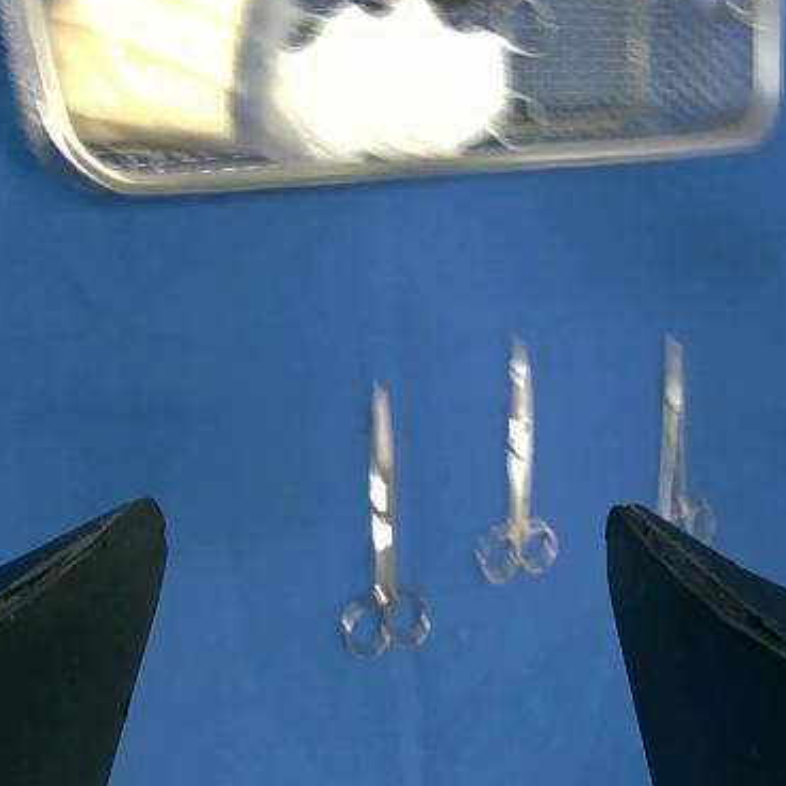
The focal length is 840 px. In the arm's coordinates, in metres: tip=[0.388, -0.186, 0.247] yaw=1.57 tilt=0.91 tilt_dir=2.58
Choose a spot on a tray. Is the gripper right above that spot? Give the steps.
Tray: at (659, 67)
Where the gripper would land: (94, 394)
Gap right in the picture ≈ 0.300 m
Gap up in the picture ≈ 0.164 m
Picture right, in the arm's axes = (cos(yaw), sin(yaw)) = (cos(1.57), sin(1.57)) = (0.001, 1.000)
Picture up, in the arm's axes = (-sin(yaw), cos(yaw)) = (-1.000, 0.001)
Move = gap right × picture right + gap up × picture up = 0.300 × (0.001, 1.000) + 0.164 × (-1.000, 0.001) = (-0.164, 0.300) m
New position = tip + move = (0.388, -0.186) + (-0.164, 0.300) = (0.224, 0.114) m
Length of the move = √((-0.164)² + 0.300²) = 0.342 m
Lined up (within 0.02 m)? 0.342 ≥ 0.02, so no
